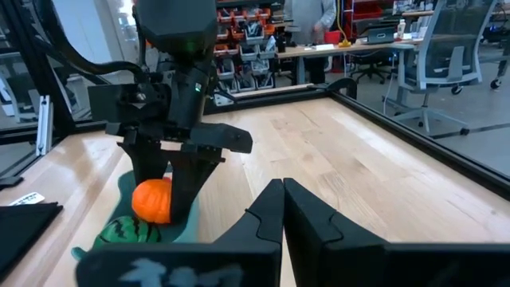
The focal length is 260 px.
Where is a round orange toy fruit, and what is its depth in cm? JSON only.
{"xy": [151, 202], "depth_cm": 25.1}
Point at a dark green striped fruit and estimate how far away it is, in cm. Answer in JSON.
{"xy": [128, 230], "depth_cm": 24.4}
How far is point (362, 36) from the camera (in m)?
2.310
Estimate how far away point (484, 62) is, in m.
3.383
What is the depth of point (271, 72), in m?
2.194
